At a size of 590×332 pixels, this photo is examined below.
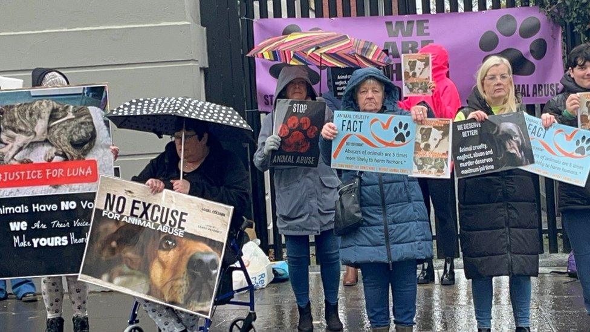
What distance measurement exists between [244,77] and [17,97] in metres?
2.94

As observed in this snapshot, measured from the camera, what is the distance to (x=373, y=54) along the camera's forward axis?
720cm

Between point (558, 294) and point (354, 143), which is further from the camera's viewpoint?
point (558, 294)

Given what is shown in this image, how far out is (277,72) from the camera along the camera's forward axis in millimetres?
8352

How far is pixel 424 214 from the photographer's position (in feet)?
18.2

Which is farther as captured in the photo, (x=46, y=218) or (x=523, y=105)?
(x=523, y=105)

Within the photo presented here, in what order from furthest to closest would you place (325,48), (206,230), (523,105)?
(523,105)
(325,48)
(206,230)

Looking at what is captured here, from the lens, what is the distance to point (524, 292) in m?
5.82

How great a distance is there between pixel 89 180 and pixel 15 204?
0.55m

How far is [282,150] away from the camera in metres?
6.18

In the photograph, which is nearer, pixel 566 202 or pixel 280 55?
pixel 566 202

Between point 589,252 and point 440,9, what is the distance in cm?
324

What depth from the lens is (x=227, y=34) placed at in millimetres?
8453

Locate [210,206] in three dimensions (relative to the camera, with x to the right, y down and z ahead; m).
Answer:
(-0.49, 0.24, 5.19)

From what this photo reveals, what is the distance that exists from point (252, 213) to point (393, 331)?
241 cm

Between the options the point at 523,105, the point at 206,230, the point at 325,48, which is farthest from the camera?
the point at 523,105

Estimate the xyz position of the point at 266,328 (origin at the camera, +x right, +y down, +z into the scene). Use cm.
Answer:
(-22, 123, 674)

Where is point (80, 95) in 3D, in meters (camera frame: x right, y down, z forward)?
(-1.43, -0.47, 5.94)

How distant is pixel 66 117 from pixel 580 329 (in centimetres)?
384

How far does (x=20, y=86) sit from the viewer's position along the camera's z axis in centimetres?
695

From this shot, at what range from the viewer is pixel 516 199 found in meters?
5.67

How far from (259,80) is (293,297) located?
81.7 inches

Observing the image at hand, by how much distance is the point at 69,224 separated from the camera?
6.11 metres
